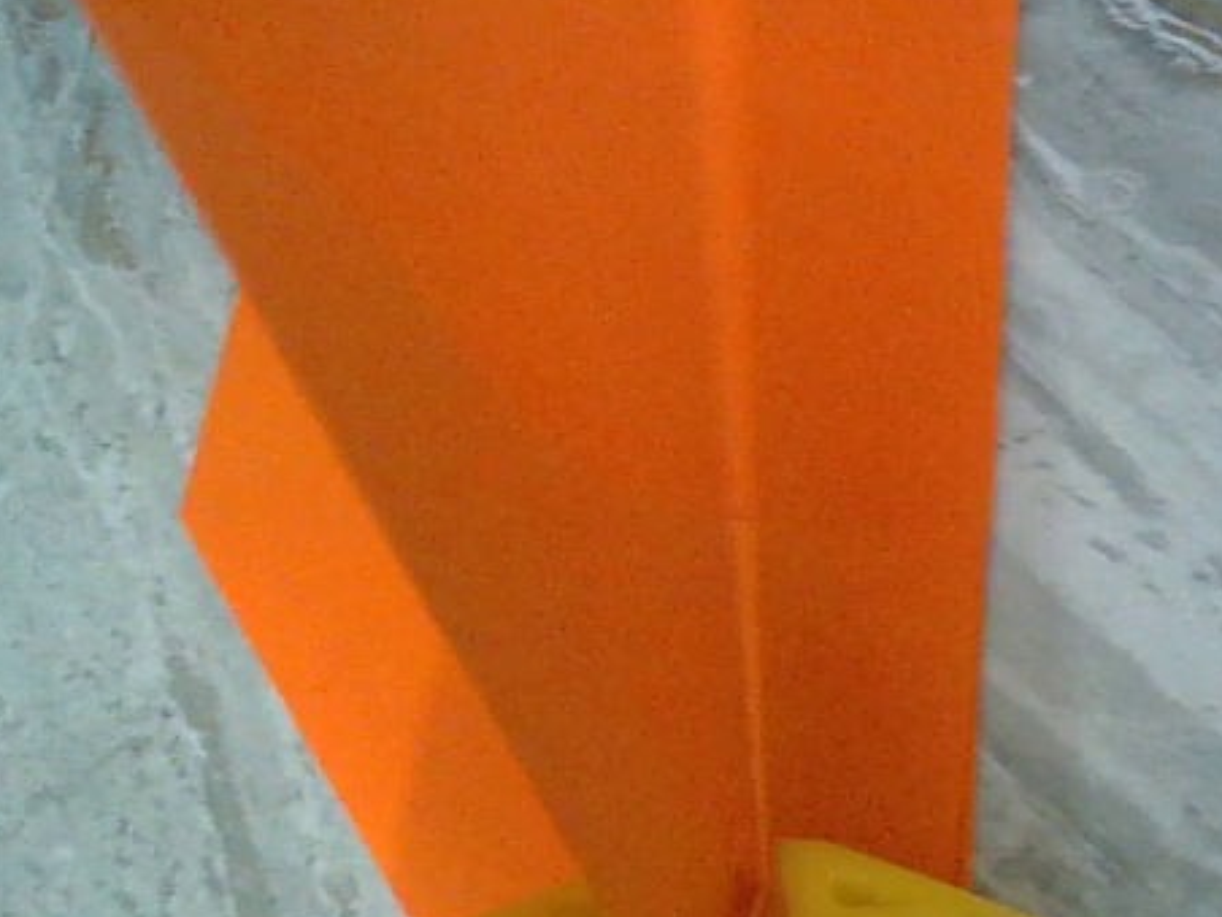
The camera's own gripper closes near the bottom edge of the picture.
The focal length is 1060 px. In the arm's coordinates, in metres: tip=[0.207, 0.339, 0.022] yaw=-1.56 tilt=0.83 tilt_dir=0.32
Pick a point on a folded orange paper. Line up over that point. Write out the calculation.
Folded orange paper: pixel (528, 255)
Going straight down, the gripper lands at: (732, 898)
Offset right in the picture ~ -0.023 m
Offset up in the picture ~ 0.069 m
Picture right, in the arm's axes = (cos(yaw), sin(yaw)) = (cos(-1.56), sin(-1.56)) = (0.011, -1.000)
Picture up, in the arm's axes = (-sin(yaw), cos(yaw)) = (1.000, 0.011)
Move = offset right * picture right + offset up * picture up = -0.023 * (0.011, -1.000) + 0.069 * (1.000, 0.011) = (0.069, 0.024) m
Goal = tip + move = (0.207, 0.339) + (0.069, 0.024) = (0.276, 0.363) m
Distance to move = sqrt(0.069**2 + 0.024**2) = 0.073 m
Lined up before moving (within 0.02 m)? 0.073 >= 0.02, so no
